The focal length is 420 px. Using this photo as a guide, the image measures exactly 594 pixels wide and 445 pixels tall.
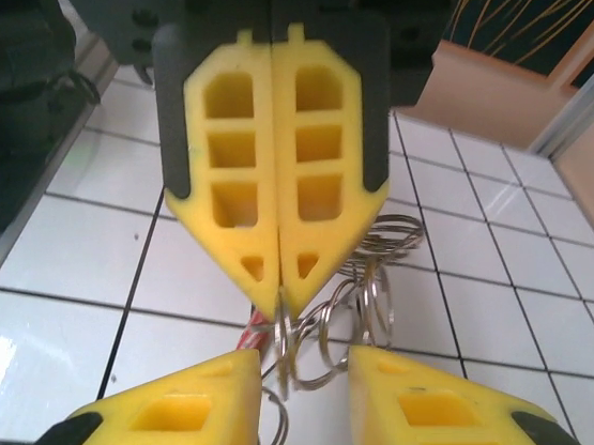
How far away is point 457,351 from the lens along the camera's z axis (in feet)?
1.319

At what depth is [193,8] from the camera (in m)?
0.095

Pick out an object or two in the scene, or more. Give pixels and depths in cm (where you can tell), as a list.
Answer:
- rings (366, 302)
- red tag (250, 333): 34.3 cm

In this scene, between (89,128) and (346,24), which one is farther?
(89,128)

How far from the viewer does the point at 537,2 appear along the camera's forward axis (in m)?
0.603

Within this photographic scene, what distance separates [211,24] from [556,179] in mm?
750

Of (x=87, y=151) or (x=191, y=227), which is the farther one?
(x=87, y=151)

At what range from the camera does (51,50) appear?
0.324m

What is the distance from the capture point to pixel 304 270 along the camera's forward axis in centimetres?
9.8

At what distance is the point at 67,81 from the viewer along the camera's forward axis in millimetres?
464

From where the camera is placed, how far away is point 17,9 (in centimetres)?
29.8

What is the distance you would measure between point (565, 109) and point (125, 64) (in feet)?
2.638

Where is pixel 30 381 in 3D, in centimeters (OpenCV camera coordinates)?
(-17.6, 10.5, 27.8)

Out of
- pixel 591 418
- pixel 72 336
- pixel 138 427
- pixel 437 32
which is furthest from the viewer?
pixel 591 418

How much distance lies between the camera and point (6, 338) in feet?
0.951

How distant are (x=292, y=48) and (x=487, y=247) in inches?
19.39

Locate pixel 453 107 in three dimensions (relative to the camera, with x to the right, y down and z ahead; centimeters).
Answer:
(26.8, -19.7, 72.0)

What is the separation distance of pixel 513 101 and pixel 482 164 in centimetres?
15.8
